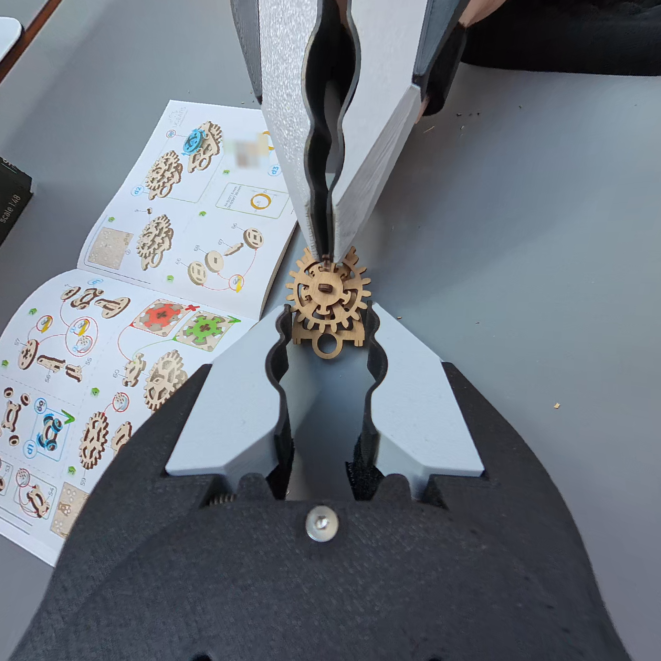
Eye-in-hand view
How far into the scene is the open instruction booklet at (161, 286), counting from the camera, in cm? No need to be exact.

about 18 cm

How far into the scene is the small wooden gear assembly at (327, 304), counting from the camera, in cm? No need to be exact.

about 14 cm

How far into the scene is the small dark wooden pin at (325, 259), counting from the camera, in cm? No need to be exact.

about 13 cm

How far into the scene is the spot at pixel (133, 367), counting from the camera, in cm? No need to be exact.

about 15 cm

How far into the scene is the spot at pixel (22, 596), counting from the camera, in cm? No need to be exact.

about 14 cm

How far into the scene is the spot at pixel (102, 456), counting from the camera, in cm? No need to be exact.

about 14 cm

